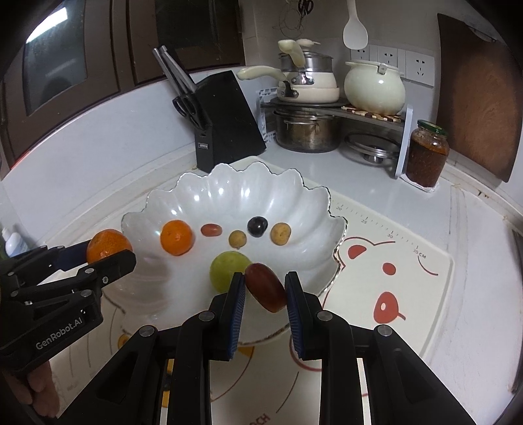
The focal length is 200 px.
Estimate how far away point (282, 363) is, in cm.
15.9
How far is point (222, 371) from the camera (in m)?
0.156
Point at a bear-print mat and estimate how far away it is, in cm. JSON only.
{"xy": [392, 262], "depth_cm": 23.0}
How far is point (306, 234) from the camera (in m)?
0.249
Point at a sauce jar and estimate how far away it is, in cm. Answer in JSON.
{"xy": [427, 154], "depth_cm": 30.6}
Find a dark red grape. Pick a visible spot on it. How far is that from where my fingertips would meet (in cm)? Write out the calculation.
Where the fingertips would meet: pixel (265, 280), depth ≈ 12.9 cm
Dark red grape: pixel (265, 287), depth ≈ 10.9 cm
Ahead = object depth - fingertip depth = 10.9 - 12.9 = -2.0 cm
Right of the fingertips ≈ 0.0 cm
Down from the fingertips ≈ -0.2 cm
Distance = √(ahead² + right² + down²) = √((-2.0)² + 0.0² + (-0.2)²) = 2.0 cm
